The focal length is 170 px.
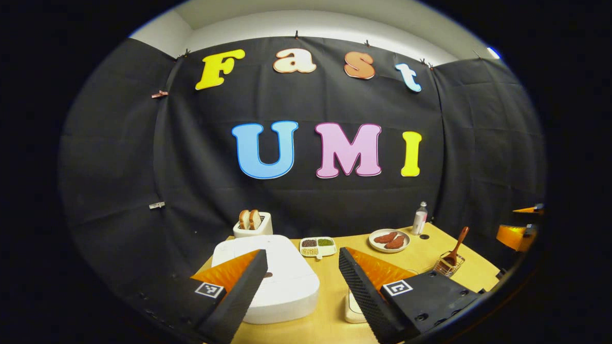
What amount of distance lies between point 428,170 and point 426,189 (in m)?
0.13

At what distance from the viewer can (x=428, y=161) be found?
81.6cm

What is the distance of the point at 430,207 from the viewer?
0.84m

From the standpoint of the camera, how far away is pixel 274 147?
2.540 feet

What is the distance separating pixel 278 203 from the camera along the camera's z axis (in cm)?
79.3

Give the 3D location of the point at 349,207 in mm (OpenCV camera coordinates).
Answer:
(225, 205, 802)

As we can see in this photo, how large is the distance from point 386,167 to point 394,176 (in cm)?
8.2

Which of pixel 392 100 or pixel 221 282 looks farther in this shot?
pixel 392 100

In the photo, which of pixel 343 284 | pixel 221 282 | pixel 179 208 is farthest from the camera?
pixel 179 208

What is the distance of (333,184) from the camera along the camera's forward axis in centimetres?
79.6

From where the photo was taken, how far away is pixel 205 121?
2.407 ft

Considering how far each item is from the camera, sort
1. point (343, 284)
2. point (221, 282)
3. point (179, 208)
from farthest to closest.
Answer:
point (179, 208) > point (343, 284) > point (221, 282)

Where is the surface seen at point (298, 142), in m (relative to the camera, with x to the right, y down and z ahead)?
(-0.036, -0.159, 0.781)

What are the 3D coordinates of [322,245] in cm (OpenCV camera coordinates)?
(8.0, 37.6, 67.0)

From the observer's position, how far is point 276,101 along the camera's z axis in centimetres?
76.5

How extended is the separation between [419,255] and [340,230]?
451 millimetres

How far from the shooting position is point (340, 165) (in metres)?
0.79

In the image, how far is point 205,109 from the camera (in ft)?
2.38

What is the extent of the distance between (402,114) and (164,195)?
148.0 cm

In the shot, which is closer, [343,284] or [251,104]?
[343,284]

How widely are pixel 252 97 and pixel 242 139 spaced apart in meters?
0.27

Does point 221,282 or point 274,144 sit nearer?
point 221,282

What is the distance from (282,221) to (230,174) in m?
0.38
